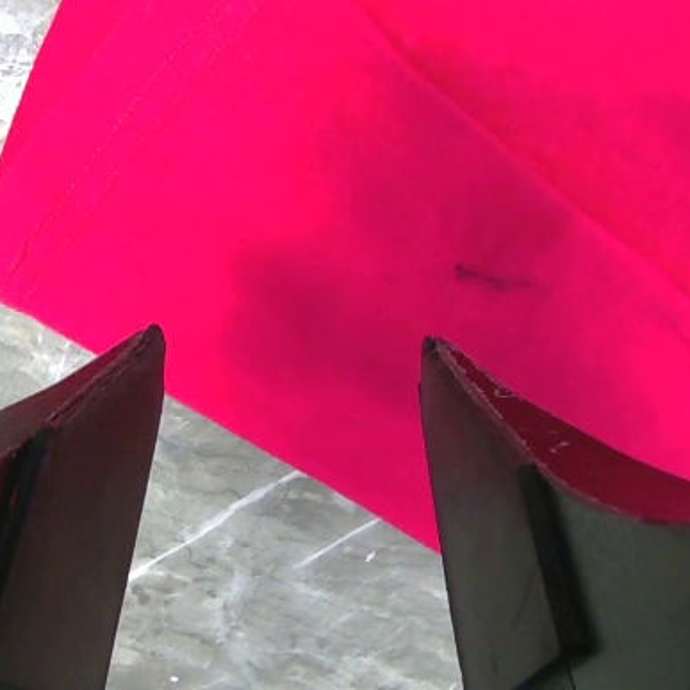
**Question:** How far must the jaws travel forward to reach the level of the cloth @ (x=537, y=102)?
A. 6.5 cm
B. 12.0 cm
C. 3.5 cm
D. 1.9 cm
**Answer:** A

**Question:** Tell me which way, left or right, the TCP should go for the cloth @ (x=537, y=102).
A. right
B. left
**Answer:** A

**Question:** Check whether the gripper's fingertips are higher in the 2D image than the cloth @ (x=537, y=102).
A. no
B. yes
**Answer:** A

